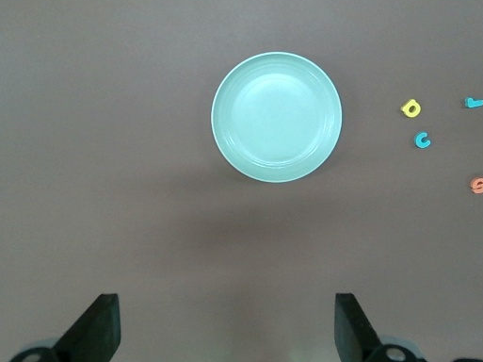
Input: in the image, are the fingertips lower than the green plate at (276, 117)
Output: Yes.
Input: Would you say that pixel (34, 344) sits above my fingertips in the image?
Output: No.
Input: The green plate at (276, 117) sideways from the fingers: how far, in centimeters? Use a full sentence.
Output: Measured sideways from the fingers, the position of the green plate at (276, 117) is 4.8 cm right.
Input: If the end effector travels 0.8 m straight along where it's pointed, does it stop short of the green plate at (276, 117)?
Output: no
